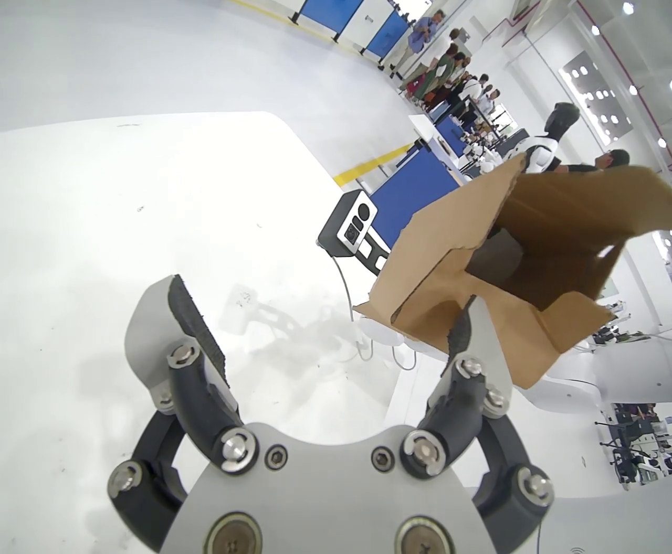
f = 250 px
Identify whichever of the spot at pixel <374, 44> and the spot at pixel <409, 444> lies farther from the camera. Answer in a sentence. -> I'd go with the spot at pixel <374, 44>.
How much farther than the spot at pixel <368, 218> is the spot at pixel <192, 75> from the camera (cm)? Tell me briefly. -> By about 125.8 cm.
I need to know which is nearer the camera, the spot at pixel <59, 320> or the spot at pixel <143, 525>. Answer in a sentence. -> The spot at pixel <143, 525> is closer to the camera.
